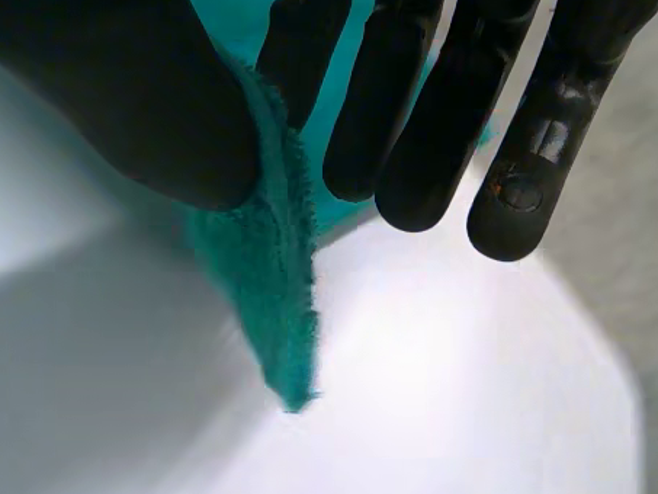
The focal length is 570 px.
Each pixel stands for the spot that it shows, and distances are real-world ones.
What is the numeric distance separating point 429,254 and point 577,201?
0.830ft

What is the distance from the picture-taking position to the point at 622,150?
0.570m

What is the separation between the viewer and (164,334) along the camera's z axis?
0.236 meters

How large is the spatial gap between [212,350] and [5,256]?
90 mm

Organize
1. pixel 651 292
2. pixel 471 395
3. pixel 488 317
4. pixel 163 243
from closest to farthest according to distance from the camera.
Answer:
pixel 163 243, pixel 471 395, pixel 488 317, pixel 651 292

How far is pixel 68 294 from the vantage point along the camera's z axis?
0.705ft

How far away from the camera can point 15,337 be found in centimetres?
19.3

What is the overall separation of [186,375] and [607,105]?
505 millimetres

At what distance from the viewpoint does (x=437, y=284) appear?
1.407 ft

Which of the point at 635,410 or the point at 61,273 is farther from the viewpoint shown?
the point at 635,410

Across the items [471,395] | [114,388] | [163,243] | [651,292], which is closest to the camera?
[114,388]

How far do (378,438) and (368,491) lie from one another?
3.1 cm

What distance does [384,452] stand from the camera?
11.57 inches

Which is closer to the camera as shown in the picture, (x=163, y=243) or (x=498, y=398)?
(x=163, y=243)

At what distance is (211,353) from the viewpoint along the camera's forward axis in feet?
0.811

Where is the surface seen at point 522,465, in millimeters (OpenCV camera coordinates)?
(130, 148, 386)

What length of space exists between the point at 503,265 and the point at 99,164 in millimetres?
398

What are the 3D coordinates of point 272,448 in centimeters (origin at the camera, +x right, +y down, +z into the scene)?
(-2.4, 8.6, 24.6)

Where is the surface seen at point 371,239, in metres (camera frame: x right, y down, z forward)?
(0.029, -0.006, 0.390)

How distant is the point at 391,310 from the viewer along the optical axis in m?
0.364

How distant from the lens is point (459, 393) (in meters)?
0.375

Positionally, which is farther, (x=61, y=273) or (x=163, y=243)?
(x=163, y=243)

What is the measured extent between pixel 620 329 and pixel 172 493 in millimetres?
573
